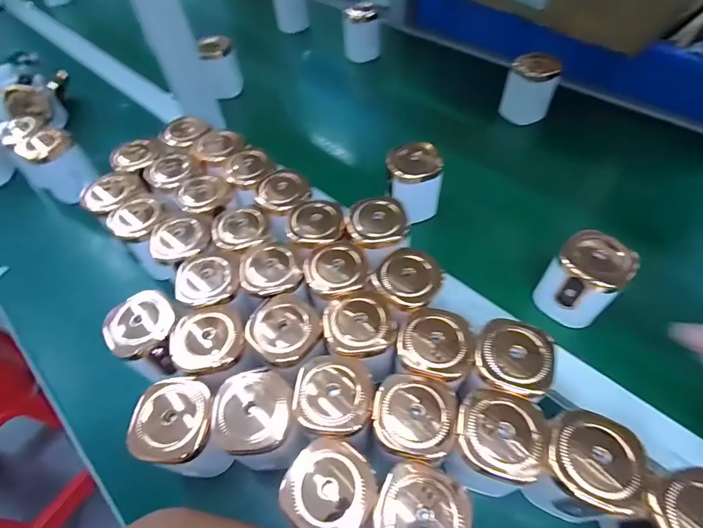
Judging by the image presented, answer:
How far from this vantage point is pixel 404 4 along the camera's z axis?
697 millimetres

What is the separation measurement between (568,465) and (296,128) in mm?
740

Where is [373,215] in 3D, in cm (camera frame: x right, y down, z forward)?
(2.0, -4.5, 35.6)

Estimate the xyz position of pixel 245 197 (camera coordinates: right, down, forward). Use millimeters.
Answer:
(-115, -72, 422)

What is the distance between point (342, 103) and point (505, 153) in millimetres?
380

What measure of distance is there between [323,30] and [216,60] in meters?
0.28

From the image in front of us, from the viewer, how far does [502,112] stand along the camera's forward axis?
56.0 centimetres

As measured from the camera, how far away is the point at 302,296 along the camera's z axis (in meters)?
0.34

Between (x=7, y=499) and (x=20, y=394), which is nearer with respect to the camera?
(x=20, y=394)

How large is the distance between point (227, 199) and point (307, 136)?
472mm

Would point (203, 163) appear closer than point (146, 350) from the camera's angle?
No

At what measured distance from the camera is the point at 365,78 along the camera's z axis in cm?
81.0

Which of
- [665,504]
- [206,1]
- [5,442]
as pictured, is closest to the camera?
[665,504]

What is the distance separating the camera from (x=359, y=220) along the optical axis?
13.93 inches

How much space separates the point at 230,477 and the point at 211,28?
1.24 meters

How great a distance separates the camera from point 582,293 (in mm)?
325

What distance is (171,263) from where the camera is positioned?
354mm

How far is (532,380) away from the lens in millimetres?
268

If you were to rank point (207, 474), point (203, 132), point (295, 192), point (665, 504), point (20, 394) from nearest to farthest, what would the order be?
1. point (665, 504)
2. point (207, 474)
3. point (295, 192)
4. point (203, 132)
5. point (20, 394)

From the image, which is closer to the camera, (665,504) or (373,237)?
(665,504)

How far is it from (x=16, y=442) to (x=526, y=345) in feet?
4.00

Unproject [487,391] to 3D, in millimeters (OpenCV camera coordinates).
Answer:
(94, 88, 270)

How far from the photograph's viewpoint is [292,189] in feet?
1.31
